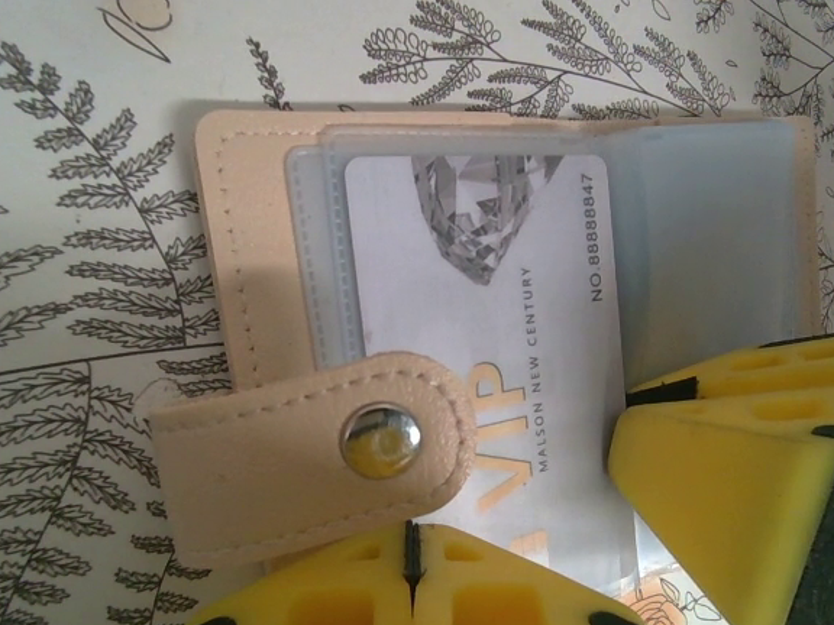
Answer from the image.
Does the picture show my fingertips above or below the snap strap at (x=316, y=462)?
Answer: below
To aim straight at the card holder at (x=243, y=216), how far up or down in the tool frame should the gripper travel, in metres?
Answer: up by 0.05 m
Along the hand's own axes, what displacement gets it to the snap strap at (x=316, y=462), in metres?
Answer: left by 0.01 m, up by 0.03 m, back by 0.01 m
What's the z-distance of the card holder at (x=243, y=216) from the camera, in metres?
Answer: about 0.09 m
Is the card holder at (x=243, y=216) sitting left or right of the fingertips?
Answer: left
